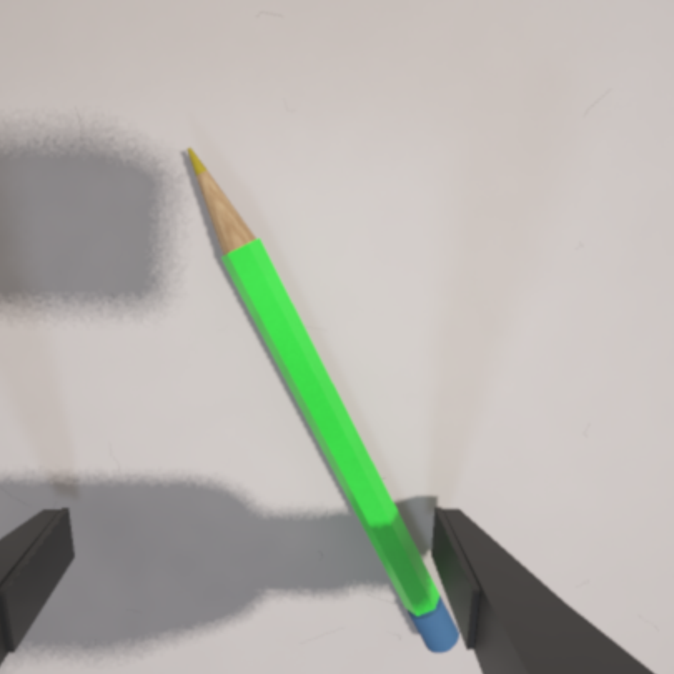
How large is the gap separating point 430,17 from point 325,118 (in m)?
0.027

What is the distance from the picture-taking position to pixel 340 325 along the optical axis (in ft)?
0.404

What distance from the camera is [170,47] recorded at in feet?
0.358

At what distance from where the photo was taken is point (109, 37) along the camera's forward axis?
0.355 ft

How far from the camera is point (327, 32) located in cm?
11.0

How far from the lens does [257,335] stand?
0.123 m

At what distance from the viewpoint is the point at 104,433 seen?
126mm

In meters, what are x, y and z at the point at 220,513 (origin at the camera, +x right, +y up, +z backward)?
(-0.029, -0.044, -0.132)

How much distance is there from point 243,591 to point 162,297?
0.255 ft

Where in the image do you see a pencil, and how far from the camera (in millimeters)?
[327, 413], 118 millimeters

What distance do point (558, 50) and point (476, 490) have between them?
96 millimetres

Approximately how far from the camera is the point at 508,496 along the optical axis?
134 millimetres

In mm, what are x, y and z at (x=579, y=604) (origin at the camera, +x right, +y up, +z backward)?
(62, -69, -142)

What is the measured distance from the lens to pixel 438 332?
0.124 meters

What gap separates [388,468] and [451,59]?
0.089 m
